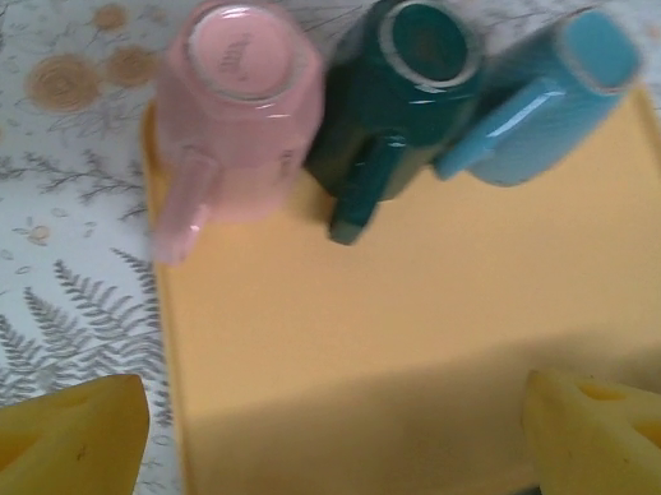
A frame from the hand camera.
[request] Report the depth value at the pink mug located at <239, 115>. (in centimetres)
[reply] Close to 19.6 cm.
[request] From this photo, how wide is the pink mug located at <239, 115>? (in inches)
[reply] Approximately 2.8 in.
